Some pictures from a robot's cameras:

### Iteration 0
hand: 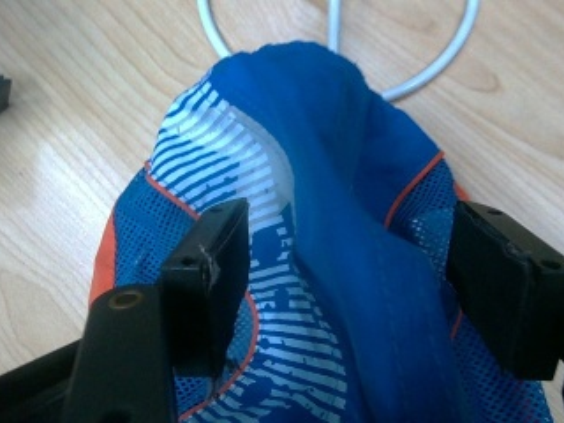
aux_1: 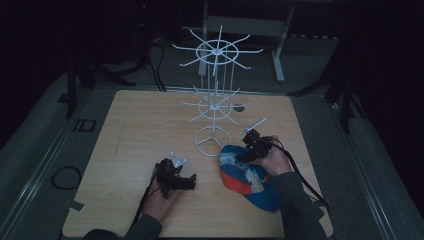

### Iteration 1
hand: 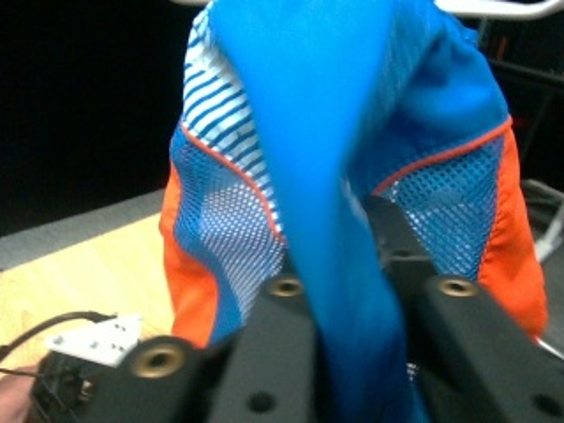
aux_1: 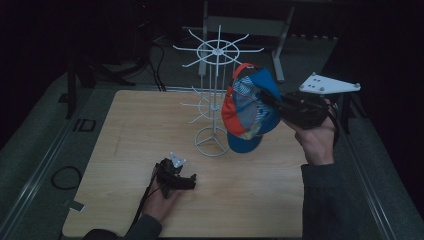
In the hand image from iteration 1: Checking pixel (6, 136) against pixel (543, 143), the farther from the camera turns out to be pixel (543, 143).
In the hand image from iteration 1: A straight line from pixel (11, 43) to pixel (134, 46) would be 377 millimeters long.
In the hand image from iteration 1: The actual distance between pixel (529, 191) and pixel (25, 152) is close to 2213 millimeters.
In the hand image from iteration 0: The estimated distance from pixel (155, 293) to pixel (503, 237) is 69 millimeters.
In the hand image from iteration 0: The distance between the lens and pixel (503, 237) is 76 millimeters.
